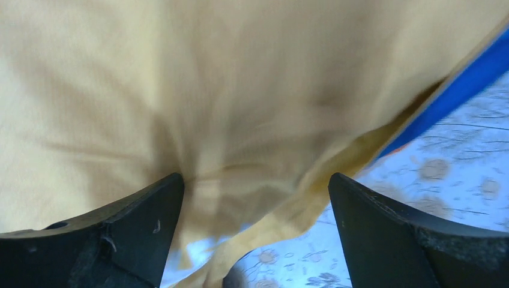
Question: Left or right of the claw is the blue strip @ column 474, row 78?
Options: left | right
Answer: right

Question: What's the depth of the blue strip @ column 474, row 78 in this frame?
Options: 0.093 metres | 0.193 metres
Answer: 0.193 metres

